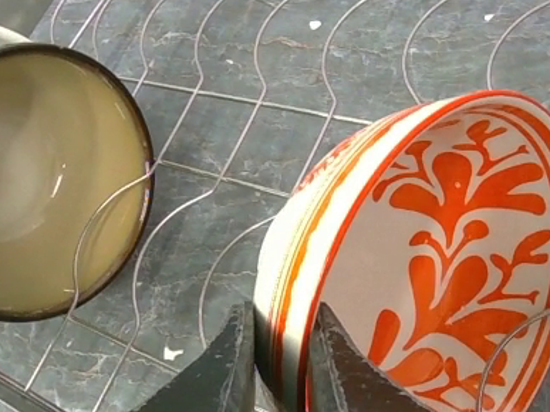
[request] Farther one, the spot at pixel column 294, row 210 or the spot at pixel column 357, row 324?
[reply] spot at pixel column 357, row 324
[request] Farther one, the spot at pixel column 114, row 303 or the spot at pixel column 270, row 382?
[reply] spot at pixel column 114, row 303
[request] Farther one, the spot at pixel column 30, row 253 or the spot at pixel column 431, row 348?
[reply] spot at pixel column 30, row 253
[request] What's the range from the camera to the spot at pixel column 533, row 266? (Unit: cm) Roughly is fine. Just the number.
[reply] 19
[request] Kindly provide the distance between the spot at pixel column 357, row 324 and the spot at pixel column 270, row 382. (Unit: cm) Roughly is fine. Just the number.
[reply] 5
